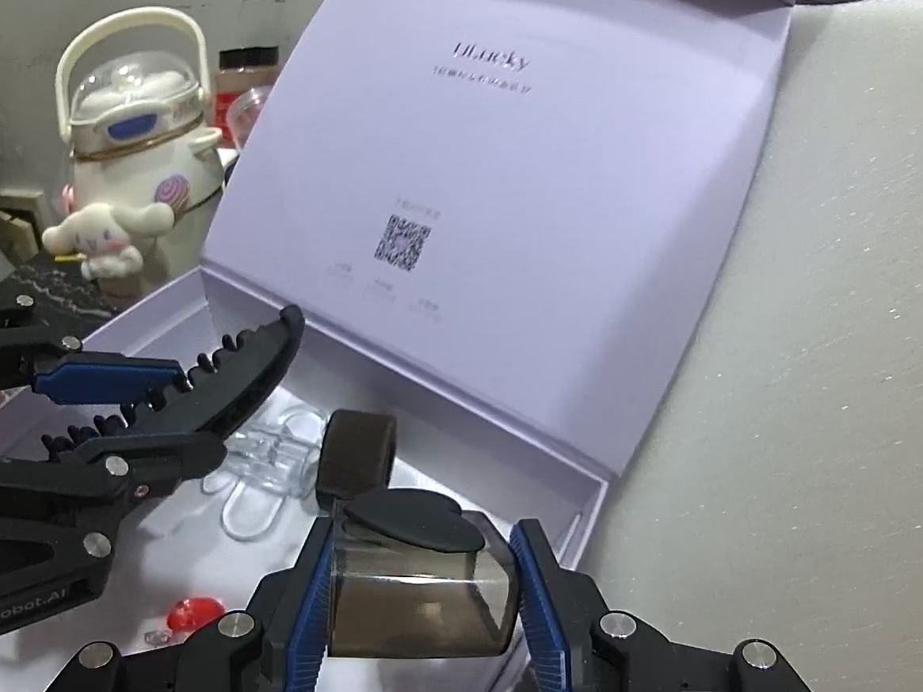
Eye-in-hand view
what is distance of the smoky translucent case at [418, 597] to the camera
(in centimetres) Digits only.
9.6
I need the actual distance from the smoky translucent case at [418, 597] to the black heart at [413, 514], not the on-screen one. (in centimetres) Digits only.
1.8
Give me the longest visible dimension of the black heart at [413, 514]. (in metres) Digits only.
0.028
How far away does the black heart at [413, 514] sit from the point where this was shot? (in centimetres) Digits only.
10.2
